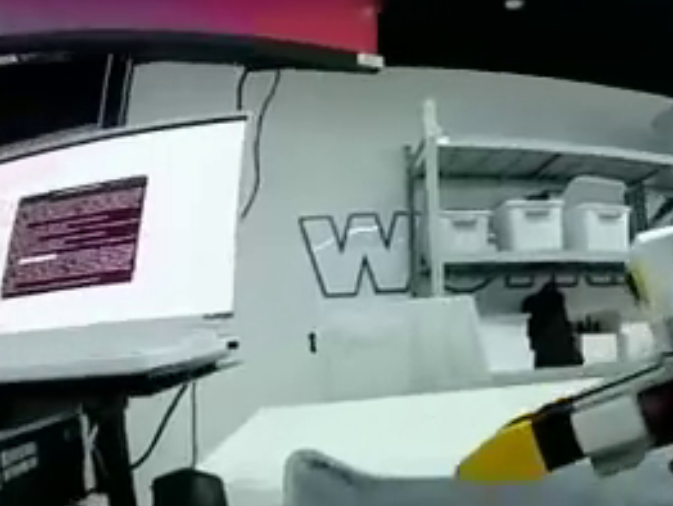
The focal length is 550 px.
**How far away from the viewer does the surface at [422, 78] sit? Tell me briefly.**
About 2.74 meters from the camera.

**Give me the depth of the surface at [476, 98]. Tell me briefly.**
Estimated at 2.72 meters.

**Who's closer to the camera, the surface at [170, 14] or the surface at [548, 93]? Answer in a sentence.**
The surface at [170, 14] is nearer the lens.

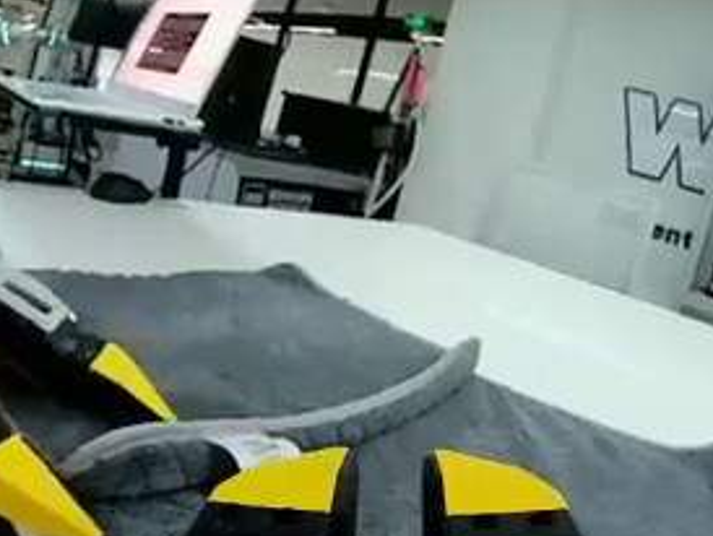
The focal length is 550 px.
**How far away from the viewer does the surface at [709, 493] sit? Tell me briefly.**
About 0.28 meters from the camera.

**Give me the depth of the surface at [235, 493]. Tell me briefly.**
Estimated at 0.09 meters.

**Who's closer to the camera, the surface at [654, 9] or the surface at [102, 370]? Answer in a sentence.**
The surface at [102, 370] is nearer the lens.

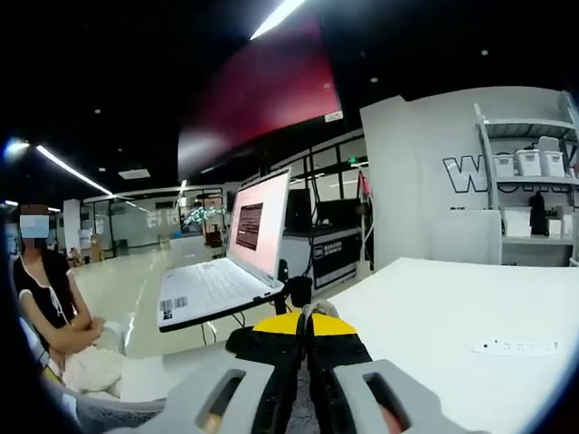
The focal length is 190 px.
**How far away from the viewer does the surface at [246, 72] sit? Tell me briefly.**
About 0.35 meters from the camera.

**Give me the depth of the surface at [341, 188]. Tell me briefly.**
Estimated at 3.68 meters.

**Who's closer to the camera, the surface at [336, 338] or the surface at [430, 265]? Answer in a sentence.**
The surface at [336, 338] is nearer the lens.

